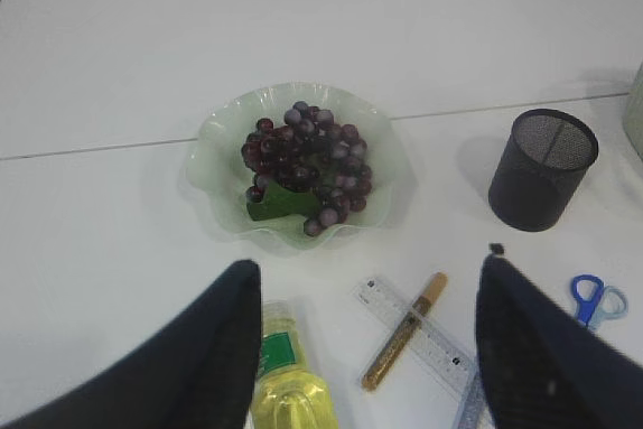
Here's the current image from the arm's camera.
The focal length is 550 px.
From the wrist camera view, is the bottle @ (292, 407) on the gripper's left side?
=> yes
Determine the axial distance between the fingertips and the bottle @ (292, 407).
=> 21.0 cm along the approach axis.
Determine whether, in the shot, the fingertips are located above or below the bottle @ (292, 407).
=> In the shot, the fingertips are above the bottle @ (292, 407).
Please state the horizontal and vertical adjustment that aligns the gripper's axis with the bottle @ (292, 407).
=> Shift 5.2 cm to the left and 24.8 cm down.
